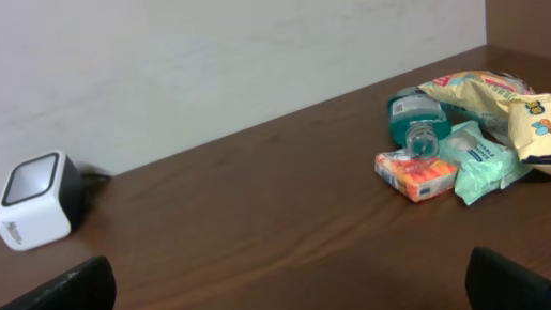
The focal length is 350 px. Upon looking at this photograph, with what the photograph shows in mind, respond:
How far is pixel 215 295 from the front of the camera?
1.045 ft

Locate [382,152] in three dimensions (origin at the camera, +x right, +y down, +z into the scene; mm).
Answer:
(139, -3, 446)

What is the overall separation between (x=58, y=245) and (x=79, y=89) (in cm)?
22.9

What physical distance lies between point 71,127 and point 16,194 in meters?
0.126

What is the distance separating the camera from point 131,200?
51.3 cm

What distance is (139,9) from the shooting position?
504 millimetres

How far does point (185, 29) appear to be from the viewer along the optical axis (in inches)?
20.86

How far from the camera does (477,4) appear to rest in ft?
2.062

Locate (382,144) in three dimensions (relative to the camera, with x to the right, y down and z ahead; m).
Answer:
(0.143, -0.014, 0.461)

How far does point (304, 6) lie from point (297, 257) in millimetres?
406

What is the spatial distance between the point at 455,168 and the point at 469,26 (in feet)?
1.410

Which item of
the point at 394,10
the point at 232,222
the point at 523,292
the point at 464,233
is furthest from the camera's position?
the point at 394,10

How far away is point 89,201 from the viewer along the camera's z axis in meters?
0.547

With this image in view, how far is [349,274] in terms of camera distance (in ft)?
0.984

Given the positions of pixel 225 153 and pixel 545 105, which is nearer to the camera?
pixel 545 105

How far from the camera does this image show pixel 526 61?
559 millimetres

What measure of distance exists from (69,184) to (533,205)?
0.566m

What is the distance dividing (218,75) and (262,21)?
0.111 meters

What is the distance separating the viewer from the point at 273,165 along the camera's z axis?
1.619 ft

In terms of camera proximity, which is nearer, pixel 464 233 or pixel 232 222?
pixel 464 233

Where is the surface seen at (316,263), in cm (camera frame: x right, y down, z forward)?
(3.8, 10.0, 31.9)

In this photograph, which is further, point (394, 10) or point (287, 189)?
point (394, 10)

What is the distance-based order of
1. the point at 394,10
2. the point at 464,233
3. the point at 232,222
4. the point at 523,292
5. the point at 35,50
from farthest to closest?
the point at 394,10
the point at 35,50
the point at 232,222
the point at 464,233
the point at 523,292
